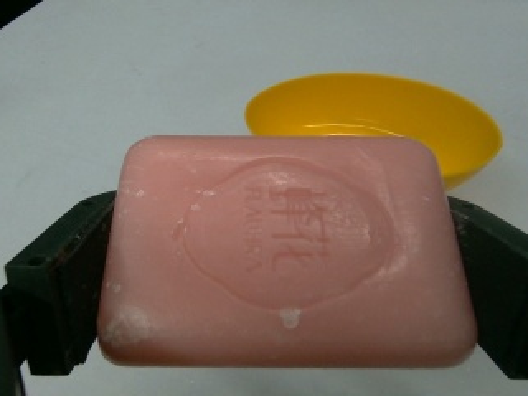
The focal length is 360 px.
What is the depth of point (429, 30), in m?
0.309
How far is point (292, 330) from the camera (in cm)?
7.0
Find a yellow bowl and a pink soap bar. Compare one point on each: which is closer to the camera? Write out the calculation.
Yellow bowl: at (334, 103), depth ~ 21.7 cm
Pink soap bar: at (284, 259), depth ~ 7.5 cm
Depths: 7.5 < 21.7
Closer: pink soap bar
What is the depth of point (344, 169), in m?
0.083
